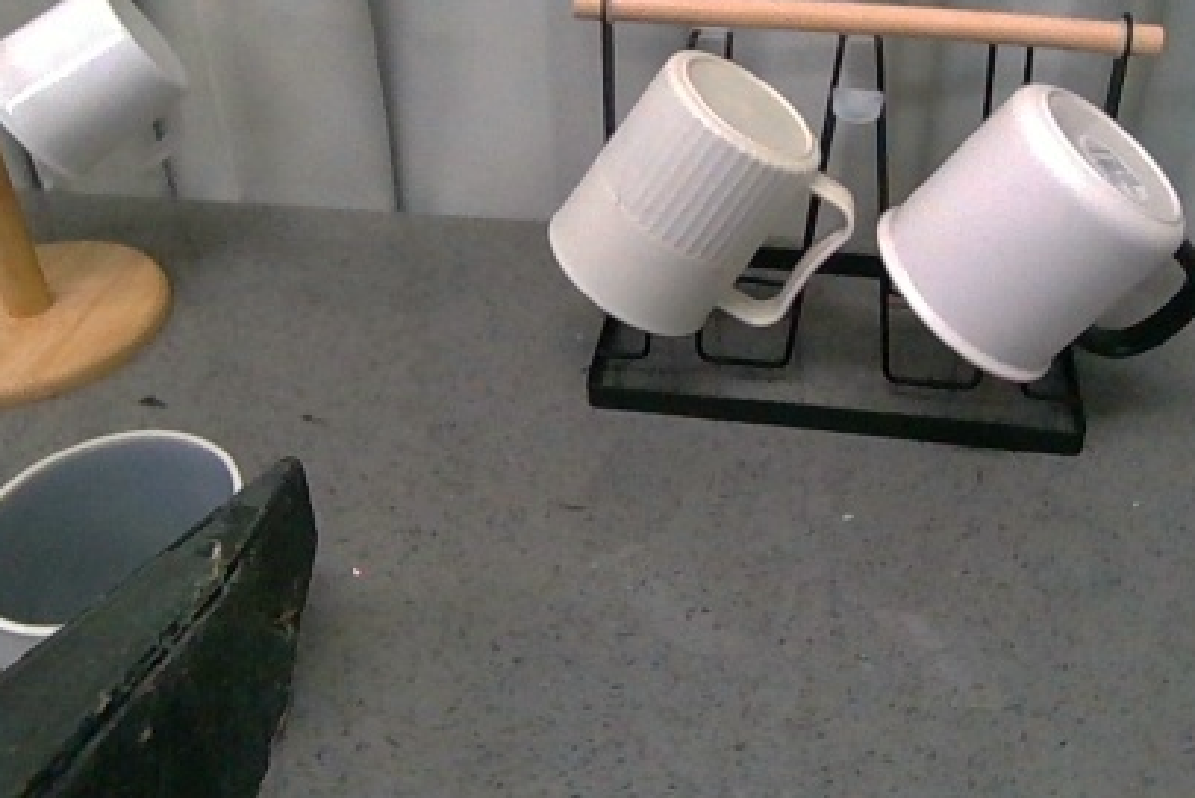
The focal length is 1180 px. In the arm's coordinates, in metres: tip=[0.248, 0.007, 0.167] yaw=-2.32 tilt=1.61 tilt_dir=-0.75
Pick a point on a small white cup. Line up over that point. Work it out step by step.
Small white cup: pixel (704, 175)
Where the gripper would land: below the image
Gap right in the image: about -0.002 m
Gap up in the image: about 0.337 m
Image right, in the arm's axes = (cos(yaw), sin(yaw)) = (cos(-2.32), sin(-2.32)) = (-0.681, -0.732)
Image up, in the arm's axes = (-sin(yaw), cos(yaw)) = (0.732, -0.681)
Move = gap right * image right + gap up * image up = -0.002 * (-0.681, -0.732) + 0.337 * (0.732, -0.681) = (0.248, -0.228) m
Target = tip + move = (0.248, 0.007) + (0.248, -0.228) = (0.496, -0.221) m
Distance to move = sqrt(0.248^2 + (-0.228)^2) = 0.337 m
Lined up before moving (within 0.02 m)? 0.337 >= 0.02, so no
